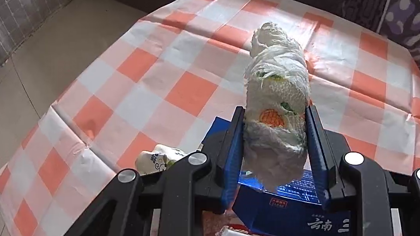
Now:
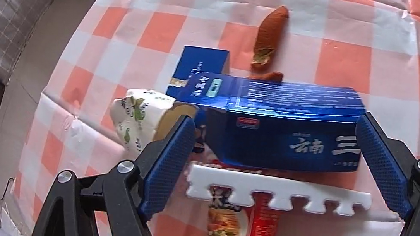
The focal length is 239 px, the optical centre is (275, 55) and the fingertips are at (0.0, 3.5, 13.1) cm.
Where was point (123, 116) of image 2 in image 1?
[150, 169]
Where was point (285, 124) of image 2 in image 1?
[307, 207]
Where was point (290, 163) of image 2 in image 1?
out of view
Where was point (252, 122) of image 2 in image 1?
[282, 202]
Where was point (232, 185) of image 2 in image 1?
out of view
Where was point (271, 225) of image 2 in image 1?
out of view
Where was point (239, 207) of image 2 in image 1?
out of view
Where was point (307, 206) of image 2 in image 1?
out of view
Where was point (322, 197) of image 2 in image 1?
out of view
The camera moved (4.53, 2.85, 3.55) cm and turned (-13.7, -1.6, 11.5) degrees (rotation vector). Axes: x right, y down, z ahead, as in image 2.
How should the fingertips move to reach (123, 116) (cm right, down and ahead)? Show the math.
Match in image 1: (150, 169)
Lens distortion: too large to triangulate
Depth ≈ 18.3 cm
Right of the camera ≈ -14.1 cm
Down from the camera ≈ 5.6 cm
From the fingertips = (right, down, depth) - fingertips = (-14.1, 5.6, 18.3) - (0.0, 3.5, 13.1) = (-14.1, 2.1, 5.2) cm
Between the fingers? no
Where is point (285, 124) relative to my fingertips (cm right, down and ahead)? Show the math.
Match in image 1: (307, 207)
Lens distortion: too large to triangulate
Depth ≈ 15.6 cm
Right of the camera = (x - centre x) * depth / focal length = (285 - 275) * 15.6 / 239 = 0.7 cm
Down from the camera = (y - centre y) * depth / focal length = (124 - 55) * 15.6 / 239 = 4.5 cm
From the fingertips = (right, down, depth) - fingertips = (0.7, 4.5, 15.6) - (0.0, 3.5, 13.1) = (0.7, 1.0, 2.5) cm
Between the fingers? no
